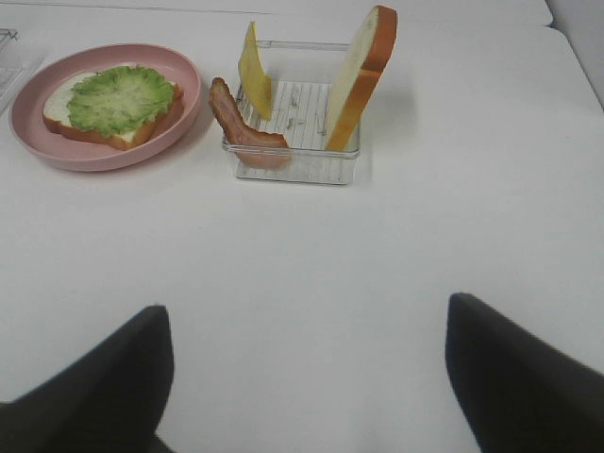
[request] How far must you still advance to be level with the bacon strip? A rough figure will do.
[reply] The bacon strip: 352 mm.
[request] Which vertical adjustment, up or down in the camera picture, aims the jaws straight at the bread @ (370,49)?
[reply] Move up in the image.
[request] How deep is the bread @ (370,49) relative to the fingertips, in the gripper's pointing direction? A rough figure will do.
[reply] Approximately 337 mm.
